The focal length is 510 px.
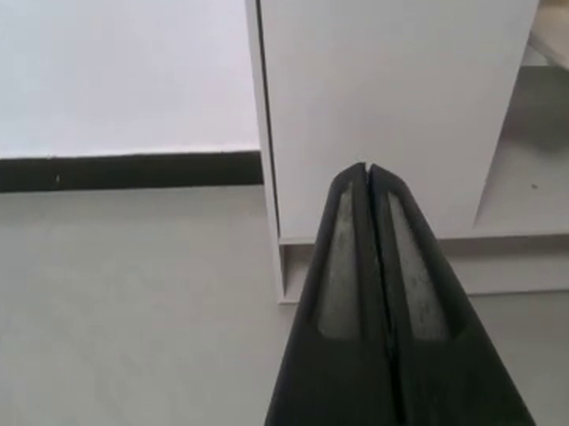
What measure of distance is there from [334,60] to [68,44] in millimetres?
359

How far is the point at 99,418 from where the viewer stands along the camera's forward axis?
50.4cm

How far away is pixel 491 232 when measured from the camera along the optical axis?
1.611 feet

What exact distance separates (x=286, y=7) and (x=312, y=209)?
0.615 feet

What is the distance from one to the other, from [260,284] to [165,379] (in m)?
0.146

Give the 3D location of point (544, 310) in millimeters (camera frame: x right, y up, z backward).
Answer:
(293, -111, -557)

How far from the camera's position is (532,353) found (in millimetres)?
523

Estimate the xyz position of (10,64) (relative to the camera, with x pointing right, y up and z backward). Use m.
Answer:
(-0.309, 0.168, -0.599)

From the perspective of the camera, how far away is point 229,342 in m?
0.554

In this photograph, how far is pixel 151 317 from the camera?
1.897 feet

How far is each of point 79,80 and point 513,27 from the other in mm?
479

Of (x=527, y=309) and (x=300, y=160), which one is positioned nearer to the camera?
(x=300, y=160)

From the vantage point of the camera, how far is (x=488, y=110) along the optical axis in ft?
1.293

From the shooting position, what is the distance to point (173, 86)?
0.615 metres

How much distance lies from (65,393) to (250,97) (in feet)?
1.233

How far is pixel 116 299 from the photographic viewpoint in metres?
0.597

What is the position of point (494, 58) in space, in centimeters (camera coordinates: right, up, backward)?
(15.4, 11.4, -36.4)

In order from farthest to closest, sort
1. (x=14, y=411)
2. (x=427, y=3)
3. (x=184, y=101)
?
(x=184, y=101) → (x=14, y=411) → (x=427, y=3)

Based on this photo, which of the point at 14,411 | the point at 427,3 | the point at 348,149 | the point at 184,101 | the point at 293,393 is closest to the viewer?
the point at 293,393

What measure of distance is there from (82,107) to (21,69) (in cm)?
7.4

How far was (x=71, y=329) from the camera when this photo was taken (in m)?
0.573

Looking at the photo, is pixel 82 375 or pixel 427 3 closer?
pixel 427 3

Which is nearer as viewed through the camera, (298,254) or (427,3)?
(427,3)
